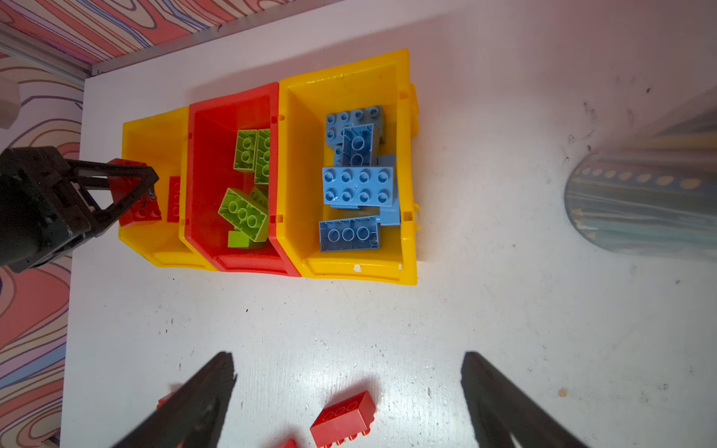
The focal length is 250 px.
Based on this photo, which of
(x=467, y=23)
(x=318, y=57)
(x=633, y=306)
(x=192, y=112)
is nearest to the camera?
(x=633, y=306)

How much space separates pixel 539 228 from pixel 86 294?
0.729m

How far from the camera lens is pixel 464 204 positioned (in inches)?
9.71

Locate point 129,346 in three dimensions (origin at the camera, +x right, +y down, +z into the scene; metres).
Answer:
(-0.363, 0.196, 0.427)

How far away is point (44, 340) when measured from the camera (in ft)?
1.708

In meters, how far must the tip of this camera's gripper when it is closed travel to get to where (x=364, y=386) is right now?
0.216

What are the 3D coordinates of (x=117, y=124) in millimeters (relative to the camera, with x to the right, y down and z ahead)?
(-420, -172, 468)

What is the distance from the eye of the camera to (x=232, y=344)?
1.131 feet

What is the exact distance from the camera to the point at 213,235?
29.9cm

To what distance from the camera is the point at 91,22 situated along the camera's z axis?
1.395 ft

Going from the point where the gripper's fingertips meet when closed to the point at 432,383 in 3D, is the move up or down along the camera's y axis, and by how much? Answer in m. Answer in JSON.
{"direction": "down", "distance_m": 0.099}

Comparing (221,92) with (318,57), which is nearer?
(318,57)

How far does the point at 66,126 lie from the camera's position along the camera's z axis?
537 millimetres

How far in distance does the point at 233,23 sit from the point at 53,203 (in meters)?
0.351

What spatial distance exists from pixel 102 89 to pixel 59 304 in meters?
0.433

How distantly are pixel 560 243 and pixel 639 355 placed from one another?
3.66 inches

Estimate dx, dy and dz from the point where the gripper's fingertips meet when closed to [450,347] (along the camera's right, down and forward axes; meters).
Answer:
(0.105, 0.063, 0.151)

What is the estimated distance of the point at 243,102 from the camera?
0.844 ft

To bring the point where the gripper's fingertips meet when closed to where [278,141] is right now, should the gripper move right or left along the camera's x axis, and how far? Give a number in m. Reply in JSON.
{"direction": "left", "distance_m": 0.059}

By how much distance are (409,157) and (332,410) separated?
0.859 feet

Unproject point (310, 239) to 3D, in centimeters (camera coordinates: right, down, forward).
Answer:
(-3.5, 1.6, 26.3)

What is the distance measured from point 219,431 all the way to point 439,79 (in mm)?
305

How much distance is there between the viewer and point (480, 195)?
24.2 centimetres

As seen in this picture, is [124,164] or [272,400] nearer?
[124,164]

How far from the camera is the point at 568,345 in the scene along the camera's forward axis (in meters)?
0.212

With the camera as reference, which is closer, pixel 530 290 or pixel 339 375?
pixel 530 290

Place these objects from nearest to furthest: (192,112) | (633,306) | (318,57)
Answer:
1. (633,306)
2. (192,112)
3. (318,57)
